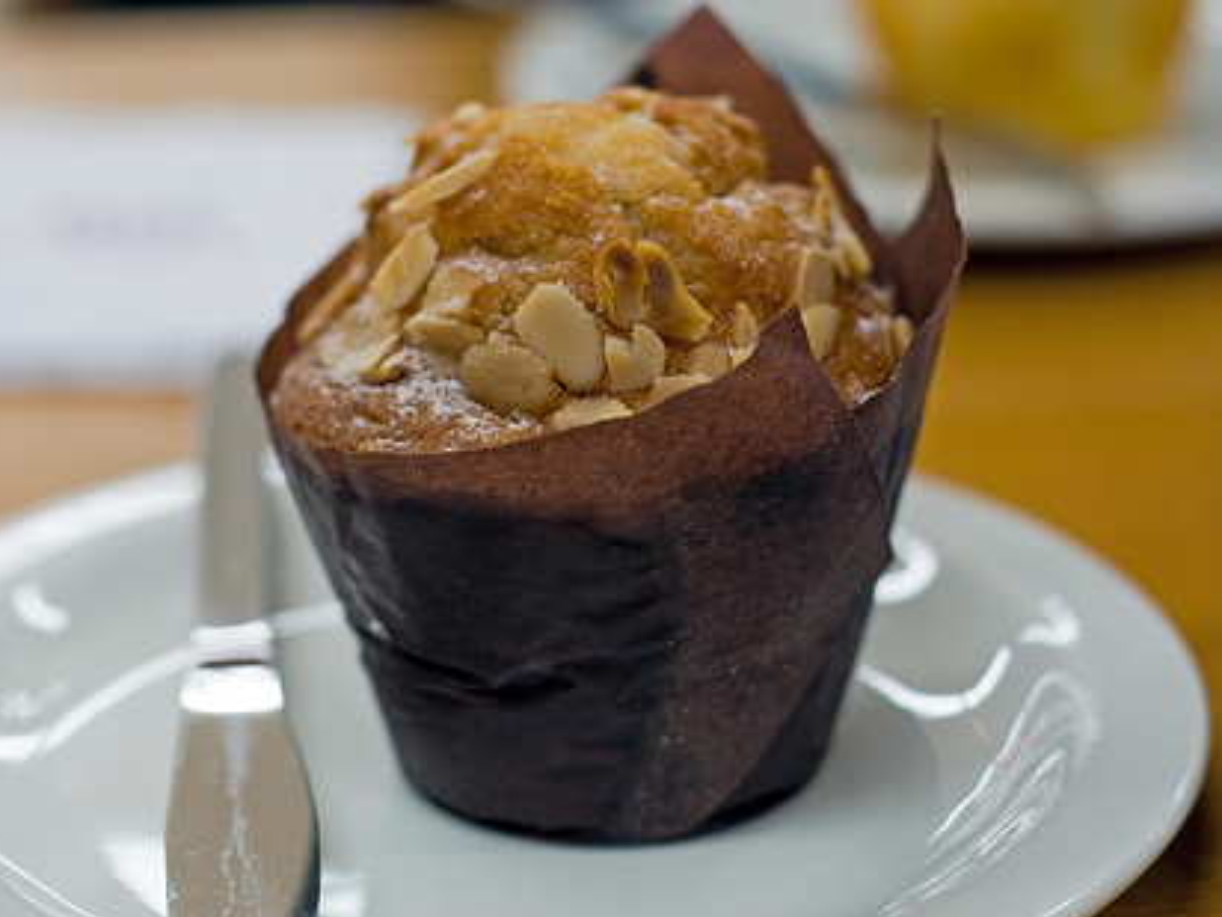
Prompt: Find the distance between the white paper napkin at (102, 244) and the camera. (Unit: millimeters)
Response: About 640 mm

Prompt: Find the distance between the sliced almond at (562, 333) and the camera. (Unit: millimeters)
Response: About 331 mm

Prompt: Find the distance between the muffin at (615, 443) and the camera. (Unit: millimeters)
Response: About 318 mm

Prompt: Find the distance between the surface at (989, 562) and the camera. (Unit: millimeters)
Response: About 402 mm

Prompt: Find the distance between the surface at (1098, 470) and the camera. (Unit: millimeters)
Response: About 479 mm

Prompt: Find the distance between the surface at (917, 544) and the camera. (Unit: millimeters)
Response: About 413 mm

